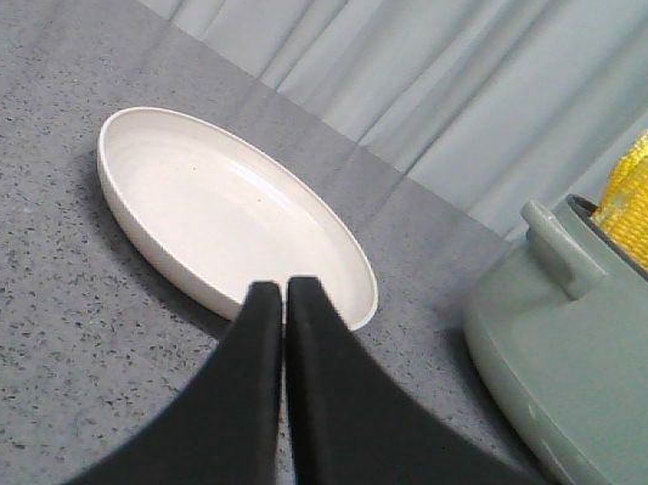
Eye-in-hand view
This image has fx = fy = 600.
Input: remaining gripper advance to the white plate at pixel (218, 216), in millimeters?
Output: Looks like 250 mm.
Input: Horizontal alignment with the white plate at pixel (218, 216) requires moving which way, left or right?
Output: Left, as far as I can tell.
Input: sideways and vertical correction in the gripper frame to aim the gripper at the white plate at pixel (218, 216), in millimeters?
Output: Move 36 mm to the left and 101 mm down.
